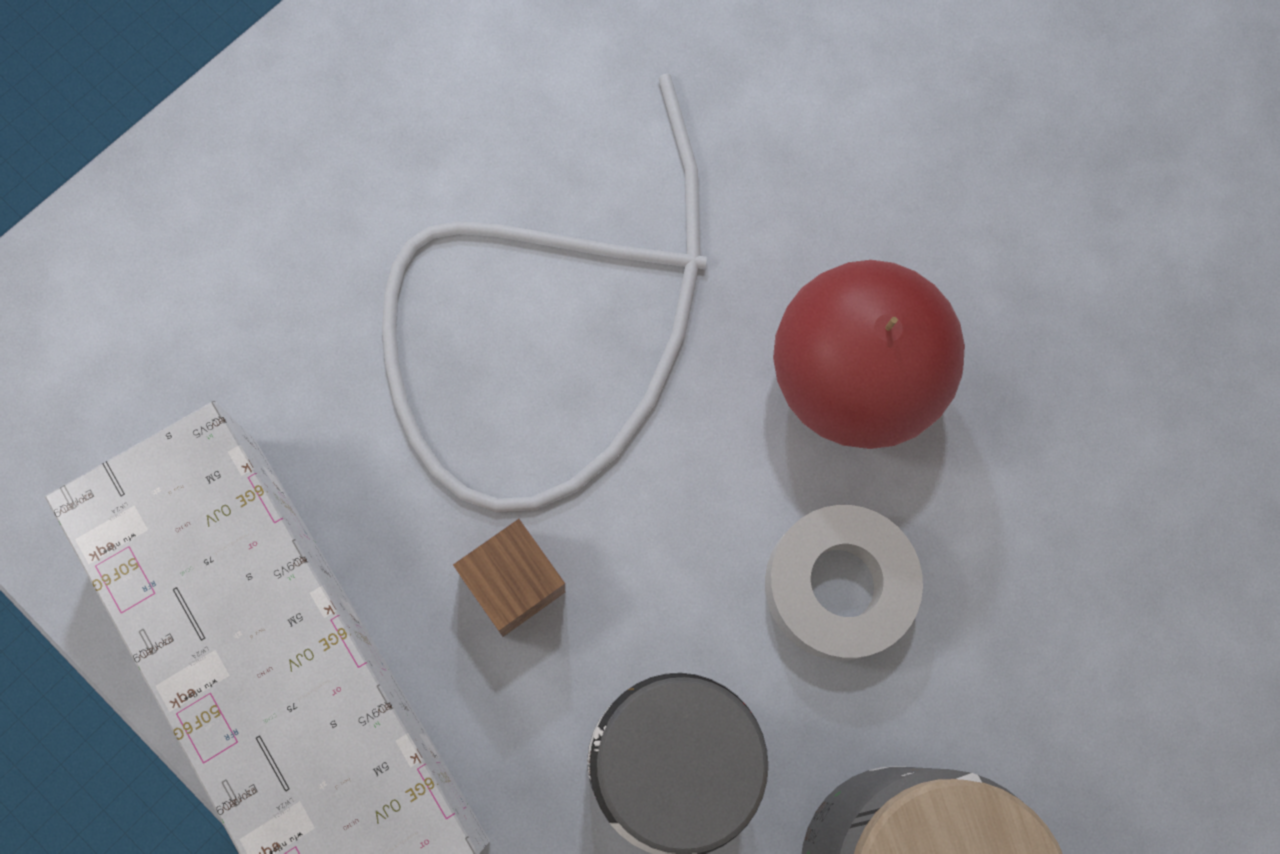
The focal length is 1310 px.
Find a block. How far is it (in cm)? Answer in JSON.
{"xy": [510, 577], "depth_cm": 54.4}
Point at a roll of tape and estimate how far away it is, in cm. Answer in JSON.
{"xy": [883, 564], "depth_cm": 56.8}
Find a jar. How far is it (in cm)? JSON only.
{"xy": [678, 764], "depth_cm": 45.9}
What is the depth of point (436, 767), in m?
0.516
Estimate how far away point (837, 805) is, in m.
0.524
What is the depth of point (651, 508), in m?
0.588
